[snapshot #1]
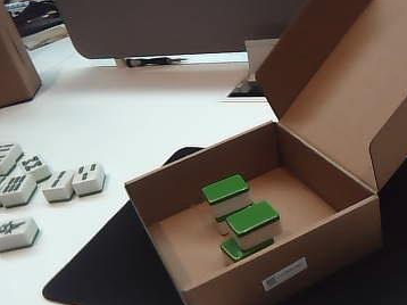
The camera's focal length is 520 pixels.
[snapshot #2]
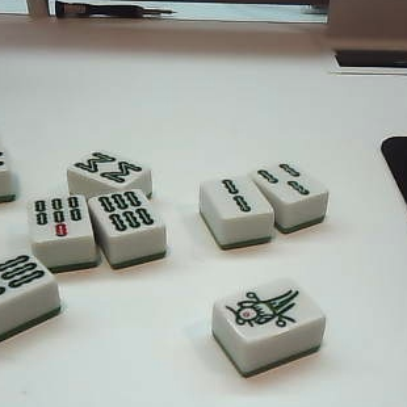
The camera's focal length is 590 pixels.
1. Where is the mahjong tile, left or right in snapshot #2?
right
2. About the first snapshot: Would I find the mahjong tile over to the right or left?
left
